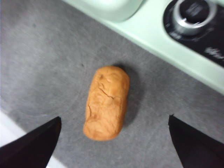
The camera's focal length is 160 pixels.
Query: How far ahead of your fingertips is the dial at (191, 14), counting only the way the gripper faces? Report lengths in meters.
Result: The dial at (191, 14) is 0.045 meters ahead.
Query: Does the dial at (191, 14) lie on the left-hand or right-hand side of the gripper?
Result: Right!
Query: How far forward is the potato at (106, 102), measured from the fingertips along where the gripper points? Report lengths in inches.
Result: Around 2.1 inches to go.
